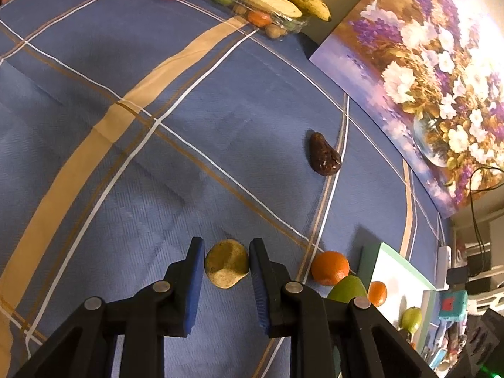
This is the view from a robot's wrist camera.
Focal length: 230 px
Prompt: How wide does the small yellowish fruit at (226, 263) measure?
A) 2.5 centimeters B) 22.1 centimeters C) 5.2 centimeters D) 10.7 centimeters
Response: A

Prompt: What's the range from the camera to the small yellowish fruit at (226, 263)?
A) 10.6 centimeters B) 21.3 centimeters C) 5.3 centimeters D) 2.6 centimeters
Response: A

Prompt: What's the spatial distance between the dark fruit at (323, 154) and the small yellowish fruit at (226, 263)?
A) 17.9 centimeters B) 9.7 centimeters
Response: A

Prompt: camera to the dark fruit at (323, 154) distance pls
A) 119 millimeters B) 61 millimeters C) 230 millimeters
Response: C

